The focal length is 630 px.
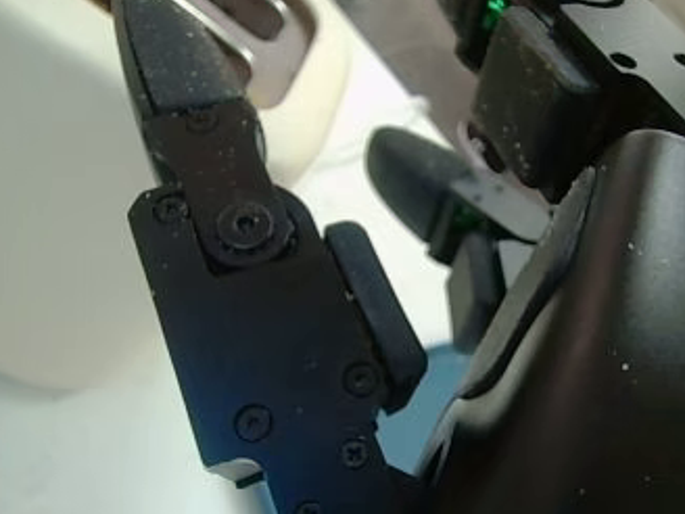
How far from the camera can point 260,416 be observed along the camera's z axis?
0.239 ft

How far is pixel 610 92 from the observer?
0.295 feet

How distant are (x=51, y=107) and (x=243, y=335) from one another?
0.404 ft

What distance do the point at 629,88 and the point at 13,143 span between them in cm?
15.9

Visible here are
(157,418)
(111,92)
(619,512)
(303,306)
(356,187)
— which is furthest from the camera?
(356,187)

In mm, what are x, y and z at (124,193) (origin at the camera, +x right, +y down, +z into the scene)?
(-61, -18, 189)

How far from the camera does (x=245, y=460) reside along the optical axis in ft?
0.235

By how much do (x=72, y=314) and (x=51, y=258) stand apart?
0.026 metres

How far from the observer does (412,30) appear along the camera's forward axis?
2.799 metres

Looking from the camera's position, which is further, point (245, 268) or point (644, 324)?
point (245, 268)

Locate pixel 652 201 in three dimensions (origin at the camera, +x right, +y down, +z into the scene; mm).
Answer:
(33, -6, 62)

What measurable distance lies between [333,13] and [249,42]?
5.8 centimetres

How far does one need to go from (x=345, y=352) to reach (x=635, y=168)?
0.128 feet

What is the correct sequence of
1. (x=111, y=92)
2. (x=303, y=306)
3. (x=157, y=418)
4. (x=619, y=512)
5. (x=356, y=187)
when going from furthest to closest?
(x=356, y=187) > (x=157, y=418) > (x=111, y=92) > (x=303, y=306) > (x=619, y=512)

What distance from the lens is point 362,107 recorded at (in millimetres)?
571

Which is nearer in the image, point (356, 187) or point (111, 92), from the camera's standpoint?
point (111, 92)

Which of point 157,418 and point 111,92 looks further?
point 157,418

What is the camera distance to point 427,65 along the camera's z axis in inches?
106.32

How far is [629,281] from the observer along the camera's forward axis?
0.057 meters

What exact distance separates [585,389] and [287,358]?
0.036 meters

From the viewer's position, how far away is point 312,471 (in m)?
0.070

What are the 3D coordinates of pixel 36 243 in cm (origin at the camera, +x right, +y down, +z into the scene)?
(-9.2, -0.4, 20.6)

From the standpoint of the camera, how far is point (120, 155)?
18.0cm
